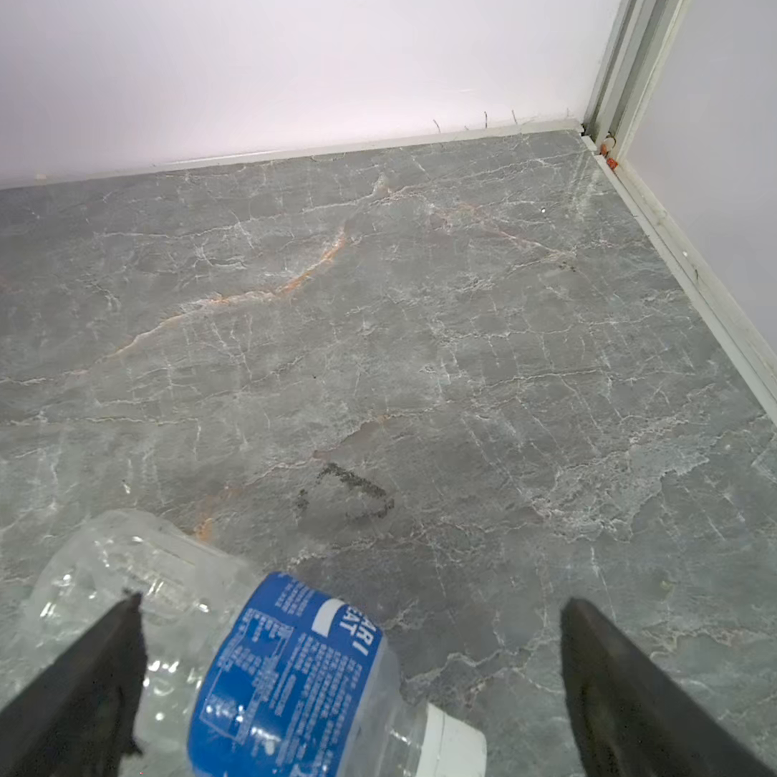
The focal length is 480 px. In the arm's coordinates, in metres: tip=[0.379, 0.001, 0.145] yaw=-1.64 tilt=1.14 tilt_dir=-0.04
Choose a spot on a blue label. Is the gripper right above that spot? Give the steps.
Blue label: pixel (279, 698)
Spot straight below the gripper: (364, 681)
Gap right in the image ~ -0.026 m
Gap up in the image ~ -0.004 m
Image right, in the arm's axes = (cos(yaw), sin(yaw)) = (cos(-1.64), sin(-1.64)) = (-0.069, -0.998)
Image up, in the arm's axes = (-sin(yaw), cos(yaw)) = (0.998, -0.069)
Move = gap right * image right + gap up * image up = -0.026 * (-0.069, -0.998) + (-0.004) * (0.998, -0.069) = (-0.002, 0.026) m
Target = tip + move = (0.379, 0.001) + (-0.002, 0.026) = (0.377, 0.027) m
Length of the move = sqrt((-0.002)**2 + 0.026**2) = 0.026 m
Lined up (within 0.02 m)? 0.026 >= 0.02, so no
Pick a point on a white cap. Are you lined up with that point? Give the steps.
White cap: pixel (451, 770)
Spot straight below the gripper: (364, 681)
Gap right in the image ~ 0.025 m
Gap up in the image ~ -0.020 m
Image right, in the arm's axes = (cos(yaw), sin(yaw)) = (cos(-1.64), sin(-1.64)) = (-0.069, -0.998)
Image up, in the arm's axes = (-sin(yaw), cos(yaw)) = (0.998, -0.069)
Move = gap right * image right + gap up * image up = 0.025 * (-0.069, -0.998) + (-0.020) * (0.998, -0.069) = (-0.022, -0.024) m
Target = tip + move = (0.379, 0.001) + (-0.022, -0.024) = (0.357, -0.023) m
Length of the move = sqrt((-0.022)**2 + (-0.024)**2) = 0.033 m
Lined up (within 0.02 m)? 0.033 >= 0.02, so no
